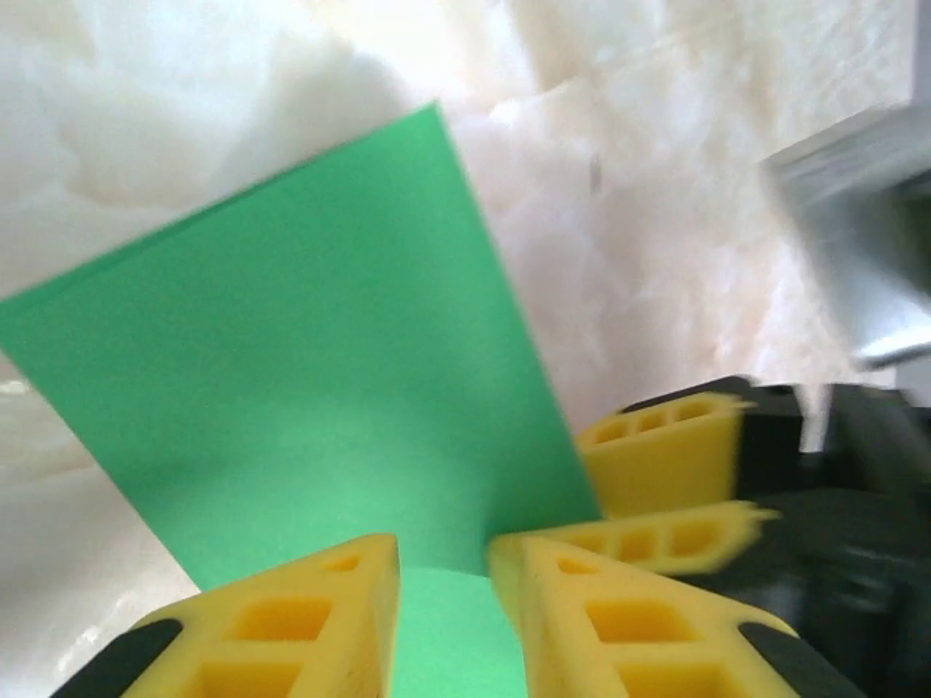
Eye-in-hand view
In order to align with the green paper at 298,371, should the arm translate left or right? left
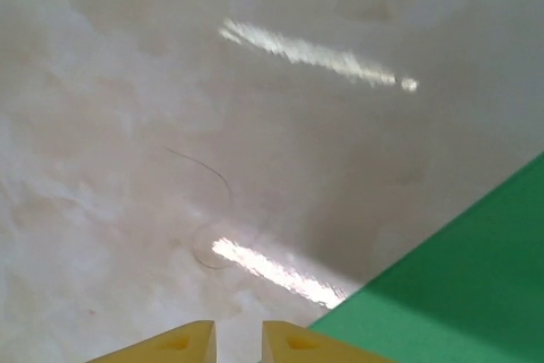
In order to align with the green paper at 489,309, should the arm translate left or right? right
